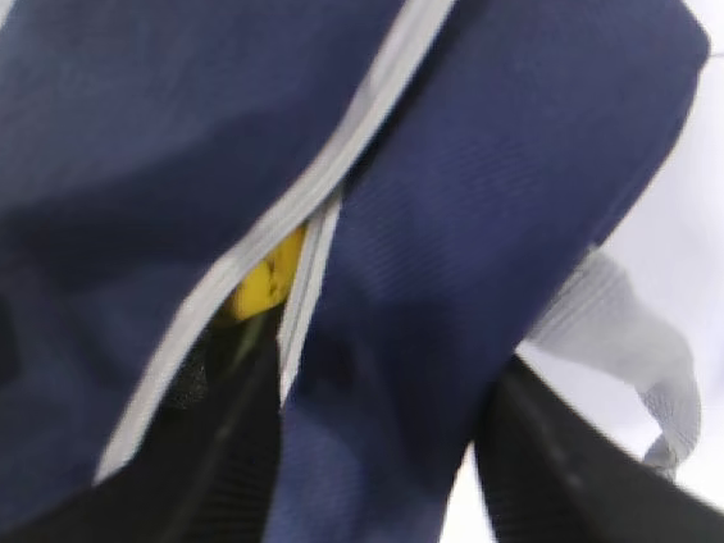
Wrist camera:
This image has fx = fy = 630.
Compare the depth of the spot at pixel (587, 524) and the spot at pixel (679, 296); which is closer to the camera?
The spot at pixel (587, 524)

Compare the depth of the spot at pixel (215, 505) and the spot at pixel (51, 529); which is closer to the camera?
The spot at pixel (51, 529)

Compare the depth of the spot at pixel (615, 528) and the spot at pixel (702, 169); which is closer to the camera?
The spot at pixel (615, 528)

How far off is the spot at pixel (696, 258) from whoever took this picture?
32.4 cm

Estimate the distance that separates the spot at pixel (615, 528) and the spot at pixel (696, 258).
29.9 cm

